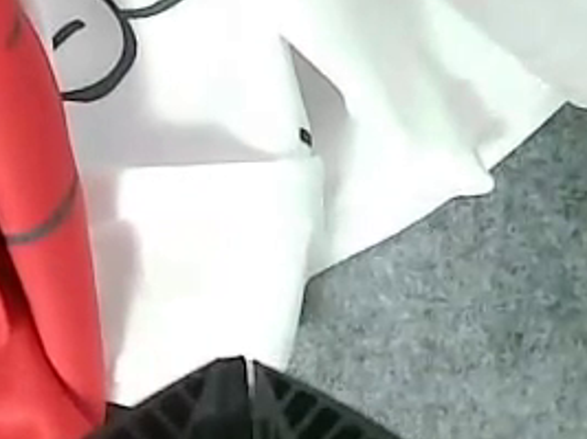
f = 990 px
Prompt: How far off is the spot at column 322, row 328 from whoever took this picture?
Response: 24.3 centimeters

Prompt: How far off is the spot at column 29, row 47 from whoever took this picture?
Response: 16.8 centimeters

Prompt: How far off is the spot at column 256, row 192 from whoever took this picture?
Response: 19.5 centimeters

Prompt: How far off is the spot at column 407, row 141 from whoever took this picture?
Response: 21.0 centimeters

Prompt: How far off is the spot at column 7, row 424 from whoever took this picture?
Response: 19.4 centimeters

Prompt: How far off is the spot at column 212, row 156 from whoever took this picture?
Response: 19.8 centimeters

